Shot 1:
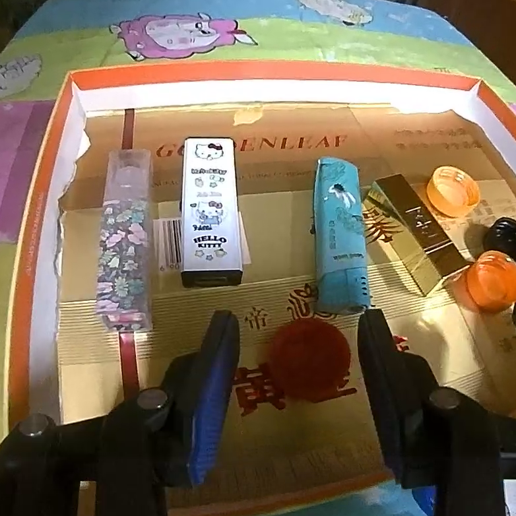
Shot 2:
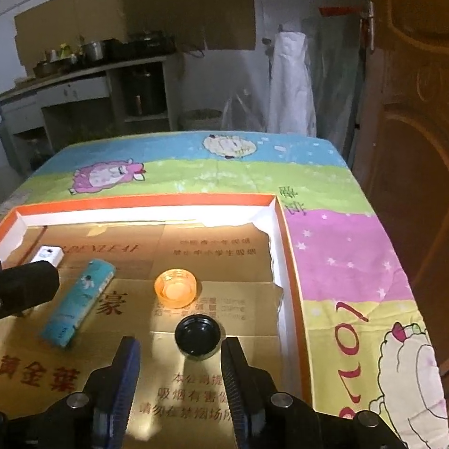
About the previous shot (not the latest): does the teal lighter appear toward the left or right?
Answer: right
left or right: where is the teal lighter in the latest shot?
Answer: left
